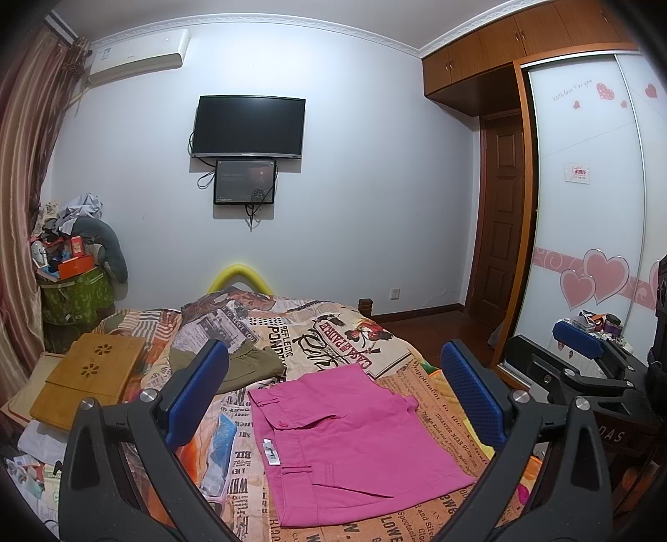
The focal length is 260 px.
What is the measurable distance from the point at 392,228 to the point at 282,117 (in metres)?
1.20

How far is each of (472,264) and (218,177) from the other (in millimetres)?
2361

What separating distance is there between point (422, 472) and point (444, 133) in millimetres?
2473

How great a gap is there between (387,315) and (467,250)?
1105mm

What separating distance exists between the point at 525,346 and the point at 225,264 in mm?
1724

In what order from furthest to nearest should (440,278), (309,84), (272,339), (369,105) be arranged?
(440,278)
(369,105)
(309,84)
(272,339)

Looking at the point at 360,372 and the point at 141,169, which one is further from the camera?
the point at 141,169

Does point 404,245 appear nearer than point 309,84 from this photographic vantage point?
No

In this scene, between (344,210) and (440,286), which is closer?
(344,210)

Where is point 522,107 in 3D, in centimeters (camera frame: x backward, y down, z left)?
(-96.5, -94.2, -109.8)

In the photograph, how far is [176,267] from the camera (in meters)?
1.52

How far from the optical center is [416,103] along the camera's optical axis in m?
1.82

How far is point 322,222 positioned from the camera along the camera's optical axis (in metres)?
1.81

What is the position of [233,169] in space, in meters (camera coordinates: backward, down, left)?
(-1.447, -0.625, 0.640)

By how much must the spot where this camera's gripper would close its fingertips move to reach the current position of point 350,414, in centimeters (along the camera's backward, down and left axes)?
(-33.5, 26.5, -3.2)

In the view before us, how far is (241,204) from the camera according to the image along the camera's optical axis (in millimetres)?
1537

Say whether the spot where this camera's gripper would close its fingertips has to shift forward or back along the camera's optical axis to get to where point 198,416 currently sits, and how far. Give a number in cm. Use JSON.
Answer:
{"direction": "back", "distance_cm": 5.3}

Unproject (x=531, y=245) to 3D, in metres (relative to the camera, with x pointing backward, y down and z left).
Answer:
(-1.131, -0.130, -1.109)

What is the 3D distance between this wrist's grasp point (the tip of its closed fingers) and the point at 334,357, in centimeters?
64.4

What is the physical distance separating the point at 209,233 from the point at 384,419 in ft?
5.08

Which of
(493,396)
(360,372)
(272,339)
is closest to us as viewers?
(493,396)

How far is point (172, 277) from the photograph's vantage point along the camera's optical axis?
152.5cm

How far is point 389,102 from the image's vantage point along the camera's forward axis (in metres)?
1.74

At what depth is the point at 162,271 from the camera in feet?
4.88

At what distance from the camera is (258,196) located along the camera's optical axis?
5.063ft

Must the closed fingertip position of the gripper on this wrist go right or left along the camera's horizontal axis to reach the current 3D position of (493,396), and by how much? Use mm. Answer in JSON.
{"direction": "right", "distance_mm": 56}

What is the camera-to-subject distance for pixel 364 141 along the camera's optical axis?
176.1 centimetres
